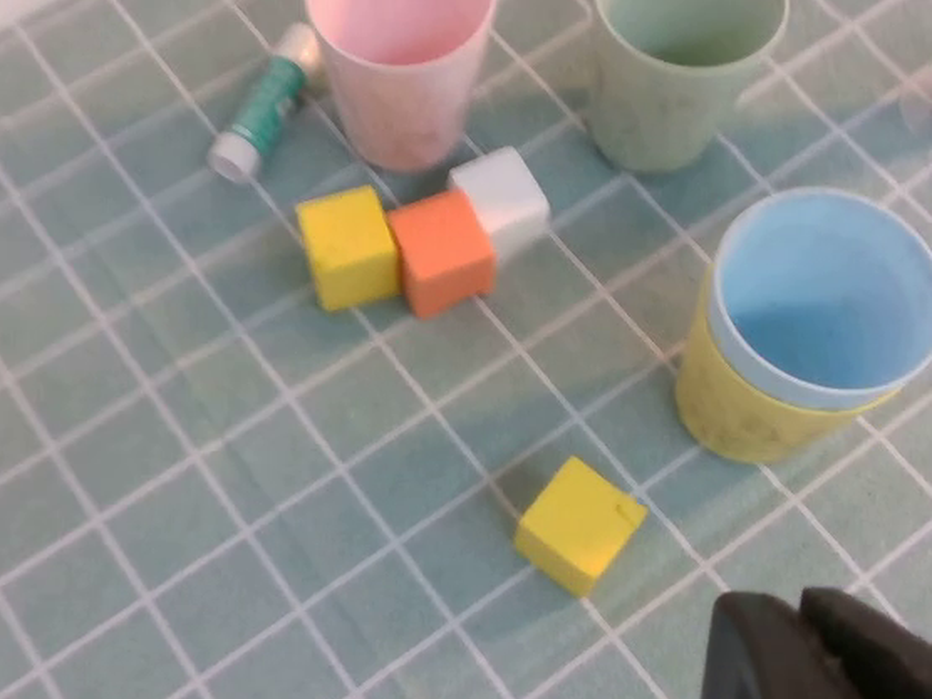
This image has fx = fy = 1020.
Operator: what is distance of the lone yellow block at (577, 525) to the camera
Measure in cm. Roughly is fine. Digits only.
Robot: 38
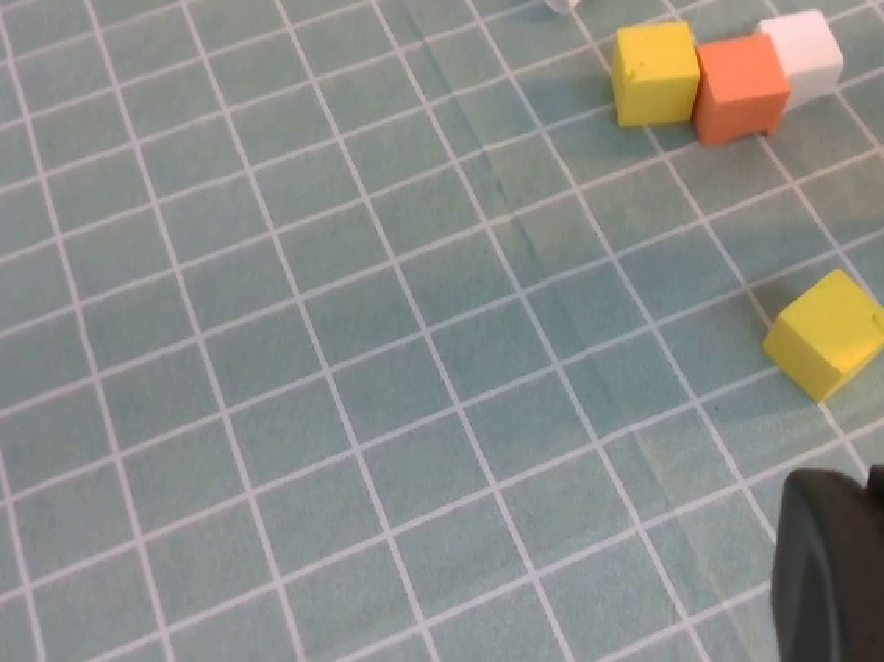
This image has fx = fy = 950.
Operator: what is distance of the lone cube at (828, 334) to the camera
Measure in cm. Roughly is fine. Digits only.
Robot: 38
